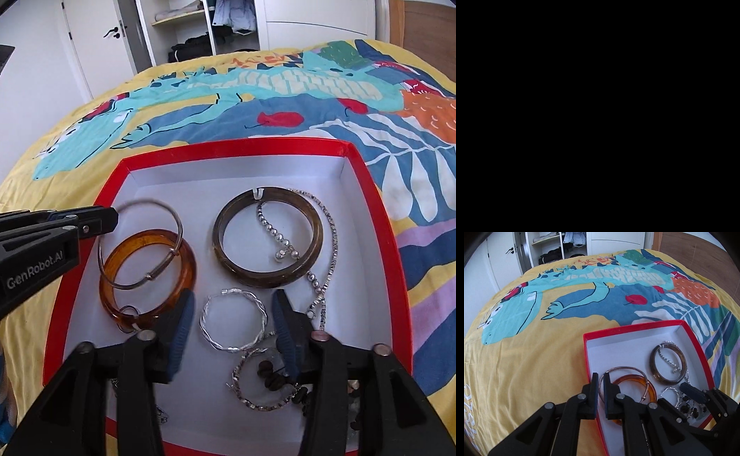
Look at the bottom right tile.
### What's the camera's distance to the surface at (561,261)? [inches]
Approximately 23.4 in.

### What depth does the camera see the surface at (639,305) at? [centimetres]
Approximately 24.3 cm.

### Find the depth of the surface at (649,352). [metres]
Approximately 0.167 m.

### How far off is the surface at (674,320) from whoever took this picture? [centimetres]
Approximately 16.2 cm.

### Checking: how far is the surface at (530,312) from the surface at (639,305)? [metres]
Approximately 0.303 m.

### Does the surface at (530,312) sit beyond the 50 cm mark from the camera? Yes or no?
No.

